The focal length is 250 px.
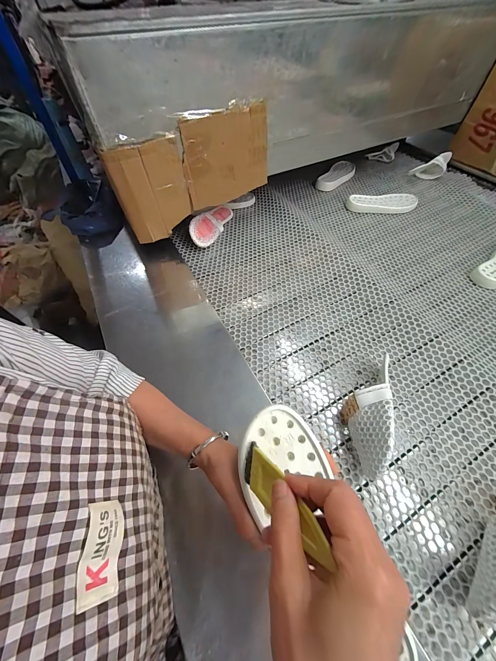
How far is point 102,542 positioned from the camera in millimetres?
191

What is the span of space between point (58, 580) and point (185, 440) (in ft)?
0.530

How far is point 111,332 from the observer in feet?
1.896

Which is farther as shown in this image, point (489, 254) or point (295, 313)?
point (489, 254)

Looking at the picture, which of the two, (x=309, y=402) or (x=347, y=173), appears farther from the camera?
(x=347, y=173)

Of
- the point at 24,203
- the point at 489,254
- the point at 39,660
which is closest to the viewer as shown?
the point at 39,660

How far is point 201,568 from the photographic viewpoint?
0.331 metres

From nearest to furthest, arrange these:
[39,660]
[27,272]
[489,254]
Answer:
[39,660]
[489,254]
[27,272]

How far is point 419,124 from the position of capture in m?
0.825

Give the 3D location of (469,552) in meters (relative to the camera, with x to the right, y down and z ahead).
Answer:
(0.317, 0.318, 0.355)

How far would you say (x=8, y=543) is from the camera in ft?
0.503

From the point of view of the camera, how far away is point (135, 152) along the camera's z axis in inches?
20.75

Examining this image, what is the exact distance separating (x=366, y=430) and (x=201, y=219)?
0.708 meters

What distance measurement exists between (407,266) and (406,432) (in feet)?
1.577

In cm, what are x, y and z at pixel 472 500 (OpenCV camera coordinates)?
(35.2, 26.7, 38.9)

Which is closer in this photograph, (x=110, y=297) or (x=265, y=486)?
(x=265, y=486)

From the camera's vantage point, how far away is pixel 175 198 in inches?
25.01

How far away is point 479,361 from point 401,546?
39.2 cm

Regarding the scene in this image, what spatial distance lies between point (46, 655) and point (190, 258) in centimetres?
71.6

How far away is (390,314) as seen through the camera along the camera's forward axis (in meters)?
0.593

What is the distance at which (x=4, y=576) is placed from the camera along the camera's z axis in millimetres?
147

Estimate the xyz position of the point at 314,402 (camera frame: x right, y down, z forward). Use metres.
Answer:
(0.130, 0.141, 0.488)

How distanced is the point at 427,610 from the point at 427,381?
0.344m
